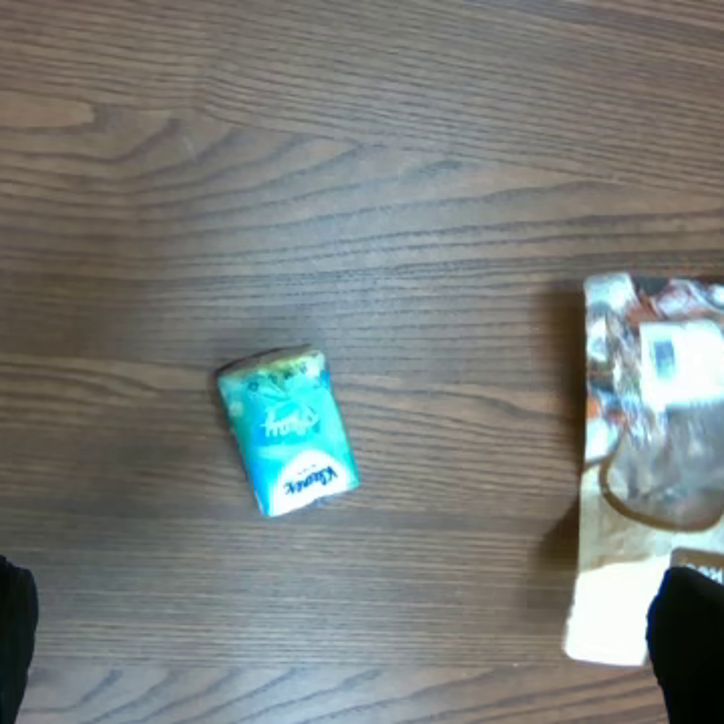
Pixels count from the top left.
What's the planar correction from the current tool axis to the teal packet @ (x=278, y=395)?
left: 3 centimeters, down: 8 centimeters
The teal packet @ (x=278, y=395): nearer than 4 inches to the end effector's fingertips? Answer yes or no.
no
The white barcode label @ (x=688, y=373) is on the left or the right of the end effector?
right
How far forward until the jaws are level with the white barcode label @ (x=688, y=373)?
24 centimeters
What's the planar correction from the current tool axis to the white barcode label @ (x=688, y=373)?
right: 19 centimeters, down: 8 centimeters
